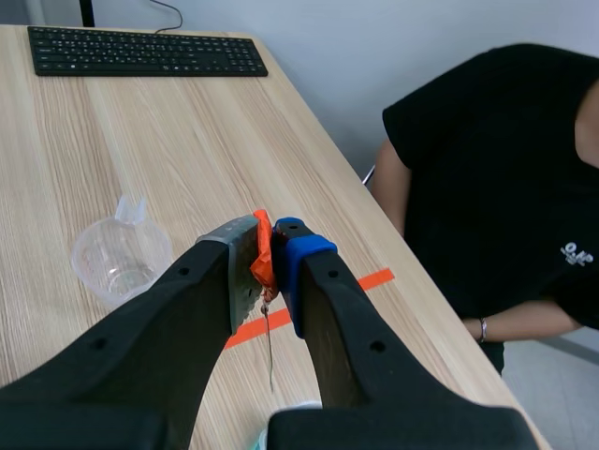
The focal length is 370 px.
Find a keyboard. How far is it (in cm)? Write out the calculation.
Pixel: (63, 52)
Opposite edges: (31, 50), (260, 55)
Size in the image = √((260 − 31)² + (55 − 50)²) = 229 px
Real size ≈ 41.1 cm
Distance from the camera = focal length × real size ÷ size in the image = 370 × 41.1 ÷ 229 = 66.4 cm
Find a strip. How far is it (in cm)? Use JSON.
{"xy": [250, 330], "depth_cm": 45.9}
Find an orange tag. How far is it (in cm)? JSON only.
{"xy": [263, 272], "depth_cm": 11.6}
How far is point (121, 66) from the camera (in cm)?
64.3
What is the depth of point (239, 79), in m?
0.748
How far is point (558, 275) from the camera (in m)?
0.617
